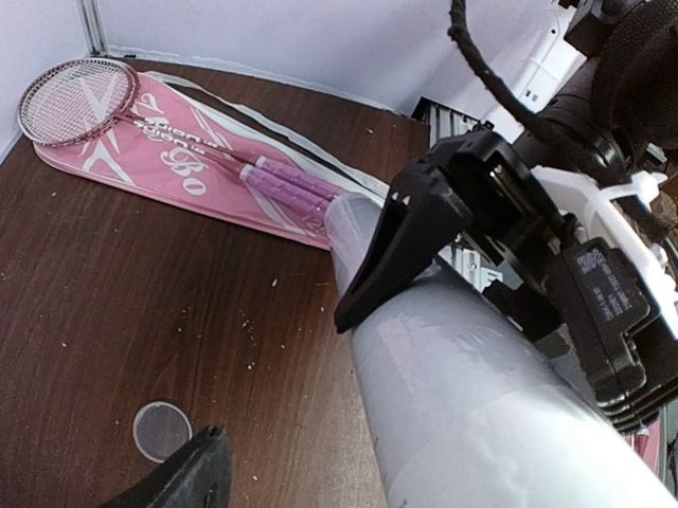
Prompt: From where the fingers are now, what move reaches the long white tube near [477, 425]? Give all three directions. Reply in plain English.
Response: Should be 0.027 m to the right, 0.026 m up and 0.014 m back.

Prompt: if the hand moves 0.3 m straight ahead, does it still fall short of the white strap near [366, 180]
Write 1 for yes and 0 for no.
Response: 1

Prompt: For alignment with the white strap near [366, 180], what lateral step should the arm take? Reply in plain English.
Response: Roughly 0.020 m to the right for the white strap near [366, 180].

